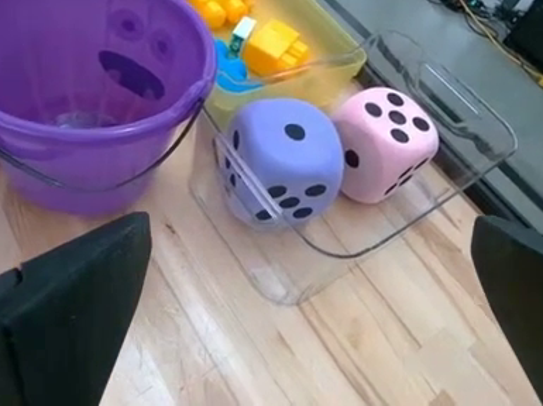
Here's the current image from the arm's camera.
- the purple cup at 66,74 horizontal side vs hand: Left.
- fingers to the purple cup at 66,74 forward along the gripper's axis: 11 in.
